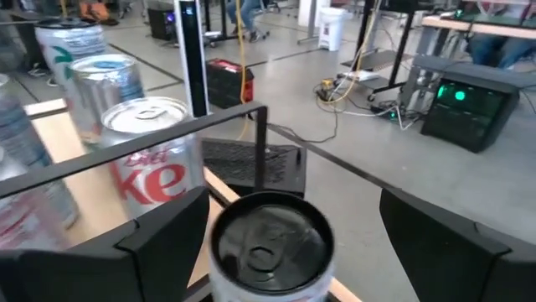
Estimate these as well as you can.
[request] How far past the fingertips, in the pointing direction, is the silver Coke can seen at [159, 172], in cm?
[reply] about 6.3 cm
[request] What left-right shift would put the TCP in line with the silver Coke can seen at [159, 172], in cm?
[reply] left: 8.3 cm
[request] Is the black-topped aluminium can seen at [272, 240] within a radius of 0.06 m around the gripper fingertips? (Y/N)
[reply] Y
